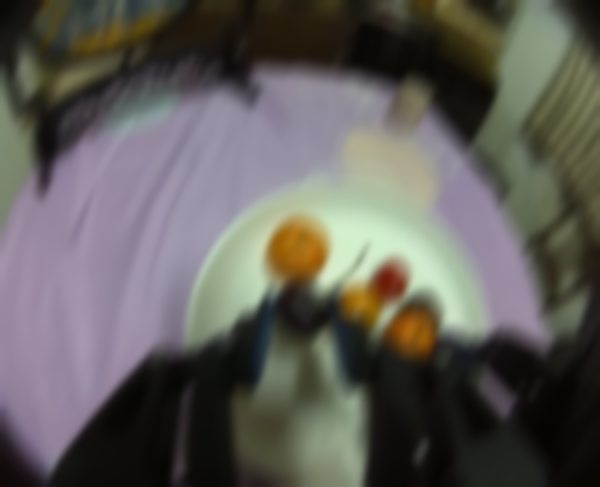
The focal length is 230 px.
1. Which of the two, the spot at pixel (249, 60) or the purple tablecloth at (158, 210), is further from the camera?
The spot at pixel (249, 60)
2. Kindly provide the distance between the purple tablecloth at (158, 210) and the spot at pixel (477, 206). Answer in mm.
~431 mm
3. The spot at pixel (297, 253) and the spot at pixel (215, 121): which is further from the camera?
The spot at pixel (215, 121)
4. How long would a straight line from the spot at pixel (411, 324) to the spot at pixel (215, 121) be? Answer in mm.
~326 mm
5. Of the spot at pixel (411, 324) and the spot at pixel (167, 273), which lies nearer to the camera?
The spot at pixel (411, 324)
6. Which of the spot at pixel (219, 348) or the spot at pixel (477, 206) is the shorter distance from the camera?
The spot at pixel (219, 348)
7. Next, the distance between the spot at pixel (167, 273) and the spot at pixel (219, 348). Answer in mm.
~122 mm
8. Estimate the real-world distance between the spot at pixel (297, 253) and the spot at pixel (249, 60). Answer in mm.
~988 mm
